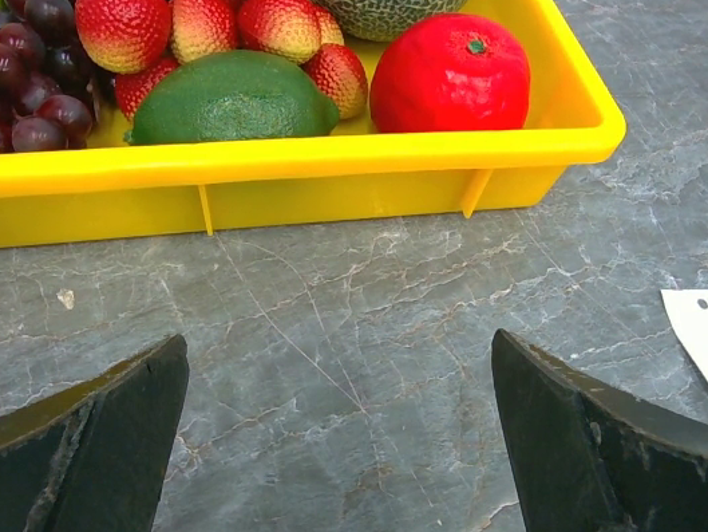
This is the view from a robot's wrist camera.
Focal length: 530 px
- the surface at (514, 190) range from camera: 26.1 centimeters
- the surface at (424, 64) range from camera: 23.2 centimeters
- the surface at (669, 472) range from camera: 6.9 centimeters
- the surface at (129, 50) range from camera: 22.4 centimeters
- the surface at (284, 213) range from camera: 24.5 centimeters
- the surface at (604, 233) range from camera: 28.1 centimeters
